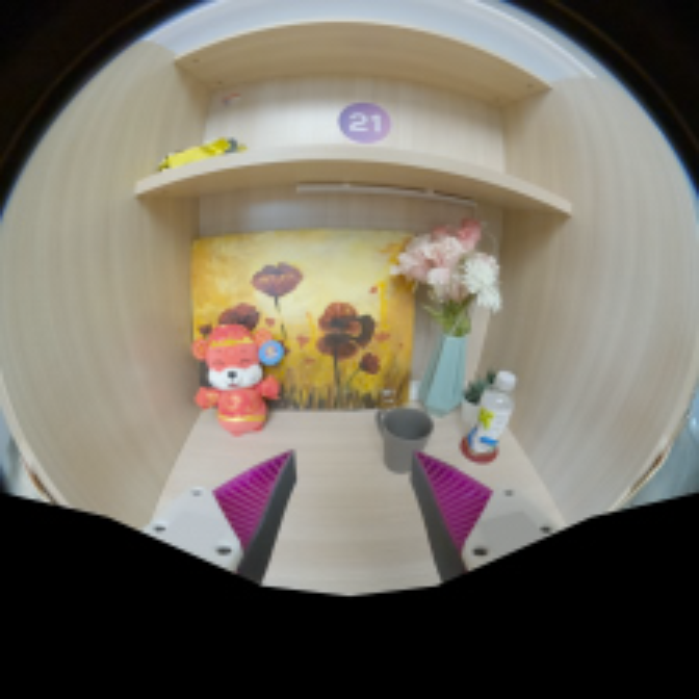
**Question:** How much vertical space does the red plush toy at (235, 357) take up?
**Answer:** approx. 21.5 centimeters

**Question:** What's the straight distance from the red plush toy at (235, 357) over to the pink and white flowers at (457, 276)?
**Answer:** approx. 43.5 centimeters

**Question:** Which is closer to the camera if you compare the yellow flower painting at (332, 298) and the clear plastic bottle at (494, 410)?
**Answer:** the clear plastic bottle

